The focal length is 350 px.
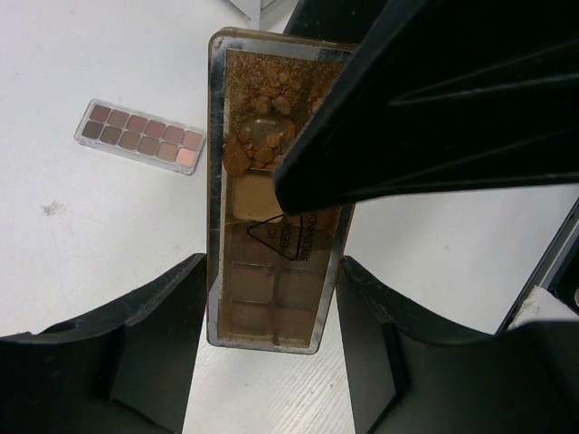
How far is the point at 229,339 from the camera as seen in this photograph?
0.15 m

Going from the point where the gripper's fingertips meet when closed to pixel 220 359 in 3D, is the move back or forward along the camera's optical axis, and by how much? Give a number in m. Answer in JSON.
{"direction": "forward", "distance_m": 0.190}

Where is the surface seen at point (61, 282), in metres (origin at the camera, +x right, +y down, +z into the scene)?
(-0.218, 0.058, 0.342)

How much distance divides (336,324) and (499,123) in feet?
1.01

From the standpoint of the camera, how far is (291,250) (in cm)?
13.1

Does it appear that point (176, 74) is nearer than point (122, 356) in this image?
No

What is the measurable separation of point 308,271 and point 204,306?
0.04 m

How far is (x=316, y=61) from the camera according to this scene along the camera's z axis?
100 mm

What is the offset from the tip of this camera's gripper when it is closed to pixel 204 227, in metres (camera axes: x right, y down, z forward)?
(-0.078, -0.012, 0.219)

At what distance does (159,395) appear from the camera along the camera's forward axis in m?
0.09

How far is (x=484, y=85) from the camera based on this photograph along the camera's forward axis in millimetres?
70

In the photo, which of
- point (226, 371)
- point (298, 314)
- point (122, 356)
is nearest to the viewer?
point (122, 356)

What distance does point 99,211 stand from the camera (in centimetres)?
36.2

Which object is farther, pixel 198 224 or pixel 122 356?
pixel 198 224

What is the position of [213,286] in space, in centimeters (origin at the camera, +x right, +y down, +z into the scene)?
(-2.8, 2.5, 13.9)

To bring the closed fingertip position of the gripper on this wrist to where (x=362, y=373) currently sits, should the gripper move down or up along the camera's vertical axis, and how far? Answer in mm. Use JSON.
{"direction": "down", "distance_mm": 27}

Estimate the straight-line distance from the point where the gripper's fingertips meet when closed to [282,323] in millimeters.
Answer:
26

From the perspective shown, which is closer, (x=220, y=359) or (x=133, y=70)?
(x=220, y=359)

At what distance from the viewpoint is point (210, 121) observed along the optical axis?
0.351 ft

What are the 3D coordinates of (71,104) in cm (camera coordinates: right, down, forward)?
(-23.7, -13.1, 38.6)

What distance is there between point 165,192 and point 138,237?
54 mm

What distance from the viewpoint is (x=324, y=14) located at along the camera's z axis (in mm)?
115

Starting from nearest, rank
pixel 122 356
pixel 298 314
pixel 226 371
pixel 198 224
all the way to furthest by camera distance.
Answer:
pixel 122 356, pixel 298 314, pixel 226 371, pixel 198 224

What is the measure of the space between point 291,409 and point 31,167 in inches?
14.21

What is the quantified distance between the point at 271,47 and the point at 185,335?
0.299 feet

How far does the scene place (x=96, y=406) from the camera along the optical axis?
0.210ft

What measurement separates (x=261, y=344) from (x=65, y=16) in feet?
1.52
